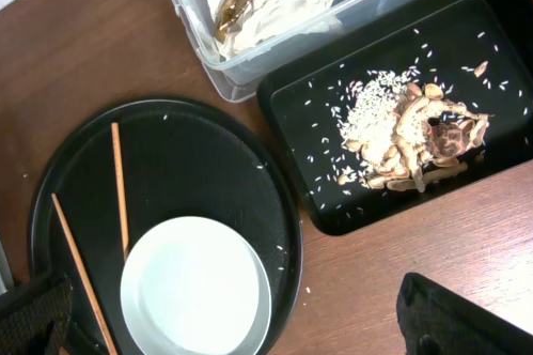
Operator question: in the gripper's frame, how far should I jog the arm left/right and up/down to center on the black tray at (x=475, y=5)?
It's 258 mm right and 70 mm up in the gripper's frame.
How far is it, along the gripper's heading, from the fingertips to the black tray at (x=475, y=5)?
About 333 mm, forward only.
